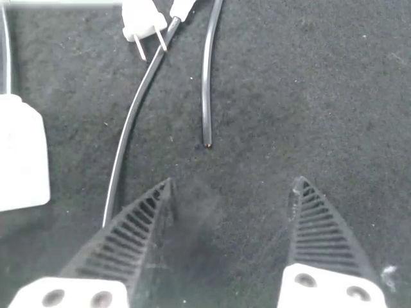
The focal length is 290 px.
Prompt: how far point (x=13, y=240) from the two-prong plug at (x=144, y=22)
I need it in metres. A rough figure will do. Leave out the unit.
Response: 0.13

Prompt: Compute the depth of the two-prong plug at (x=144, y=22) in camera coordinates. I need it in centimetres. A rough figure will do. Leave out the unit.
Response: 16

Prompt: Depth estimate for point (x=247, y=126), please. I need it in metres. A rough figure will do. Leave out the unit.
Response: 0.17

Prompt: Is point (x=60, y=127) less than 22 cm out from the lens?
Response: yep

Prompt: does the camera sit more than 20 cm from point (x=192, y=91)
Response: nope

